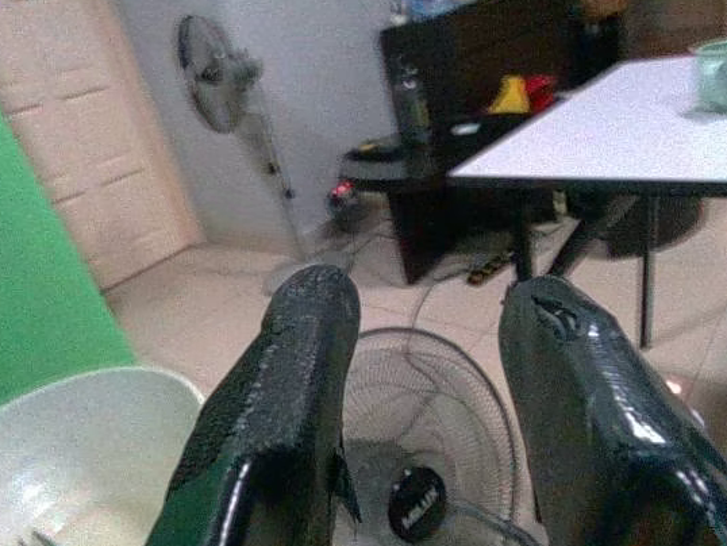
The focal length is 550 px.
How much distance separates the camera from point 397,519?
0.70 meters

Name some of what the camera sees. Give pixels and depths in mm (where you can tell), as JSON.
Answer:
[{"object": "white bowl", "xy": [42, 468], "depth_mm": 286}, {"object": "pedestal fan", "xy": [226, 77]}]

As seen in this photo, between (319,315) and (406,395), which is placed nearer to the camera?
(319,315)

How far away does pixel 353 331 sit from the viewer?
90mm

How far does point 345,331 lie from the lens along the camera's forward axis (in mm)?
83

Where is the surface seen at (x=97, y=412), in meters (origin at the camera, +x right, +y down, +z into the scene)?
(-0.137, 0.072, 0.293)

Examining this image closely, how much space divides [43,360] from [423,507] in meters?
0.50

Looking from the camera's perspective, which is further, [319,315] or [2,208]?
[2,208]

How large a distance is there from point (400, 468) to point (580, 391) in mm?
720

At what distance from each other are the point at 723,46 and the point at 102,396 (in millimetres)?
809

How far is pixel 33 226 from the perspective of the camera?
14.17 inches

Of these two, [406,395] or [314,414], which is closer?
[314,414]

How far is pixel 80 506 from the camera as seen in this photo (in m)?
0.28

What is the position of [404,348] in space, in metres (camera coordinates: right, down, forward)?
(0.060, 0.108, 0.797)

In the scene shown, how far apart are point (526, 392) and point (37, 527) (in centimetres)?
28.5

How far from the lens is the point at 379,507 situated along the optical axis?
712mm

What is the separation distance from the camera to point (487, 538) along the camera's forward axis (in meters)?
0.93

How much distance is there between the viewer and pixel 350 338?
8.6 centimetres
